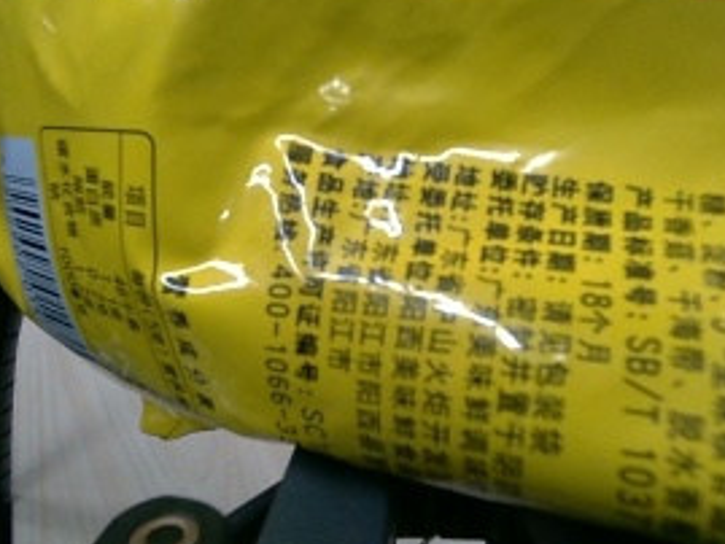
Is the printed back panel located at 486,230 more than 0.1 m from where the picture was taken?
No
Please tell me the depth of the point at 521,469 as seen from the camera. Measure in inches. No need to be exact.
That's 2 in.
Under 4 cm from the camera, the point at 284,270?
No
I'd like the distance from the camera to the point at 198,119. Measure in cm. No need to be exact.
About 7 cm from the camera.
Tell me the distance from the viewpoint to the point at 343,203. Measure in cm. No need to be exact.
About 6 cm from the camera.
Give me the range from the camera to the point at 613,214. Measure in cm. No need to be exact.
That's 6 cm.
